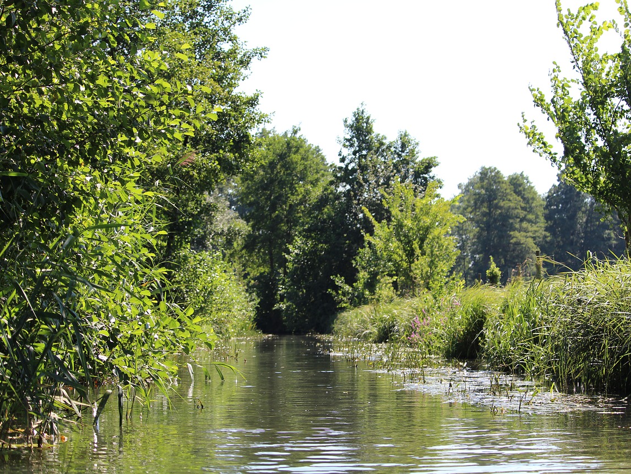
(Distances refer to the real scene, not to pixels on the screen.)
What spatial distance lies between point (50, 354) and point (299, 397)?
512 centimetres

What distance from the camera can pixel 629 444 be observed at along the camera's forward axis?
20.8 ft

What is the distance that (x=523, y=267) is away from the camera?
78.1 feet

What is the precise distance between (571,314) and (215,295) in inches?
673

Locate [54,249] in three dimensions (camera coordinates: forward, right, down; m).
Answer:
(6.13, -2.19, 0.10)

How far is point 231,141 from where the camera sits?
1105 inches

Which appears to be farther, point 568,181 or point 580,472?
point 568,181

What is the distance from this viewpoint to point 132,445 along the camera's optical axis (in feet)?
20.5

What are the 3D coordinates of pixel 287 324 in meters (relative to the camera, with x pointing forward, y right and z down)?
(50.58, -1.92, 6.06)

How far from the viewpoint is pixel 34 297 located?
544 cm

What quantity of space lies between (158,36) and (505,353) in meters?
15.3

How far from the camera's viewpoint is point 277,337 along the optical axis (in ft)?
131

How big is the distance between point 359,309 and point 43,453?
2637cm

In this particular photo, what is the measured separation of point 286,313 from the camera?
5042cm

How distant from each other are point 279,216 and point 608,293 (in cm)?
4825

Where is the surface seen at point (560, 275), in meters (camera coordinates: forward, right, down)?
(12.08, 4.03, 0.64)

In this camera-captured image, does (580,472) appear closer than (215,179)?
Yes

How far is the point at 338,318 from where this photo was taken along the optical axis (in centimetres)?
3880

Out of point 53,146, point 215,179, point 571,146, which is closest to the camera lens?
point 53,146

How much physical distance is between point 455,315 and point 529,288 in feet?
11.1

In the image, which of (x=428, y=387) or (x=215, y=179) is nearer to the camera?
(x=428, y=387)

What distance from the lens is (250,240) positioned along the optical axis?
56982 mm

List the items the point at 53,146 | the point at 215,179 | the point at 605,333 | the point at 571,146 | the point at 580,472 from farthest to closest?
the point at 215,179 → the point at 571,146 → the point at 605,333 → the point at 53,146 → the point at 580,472
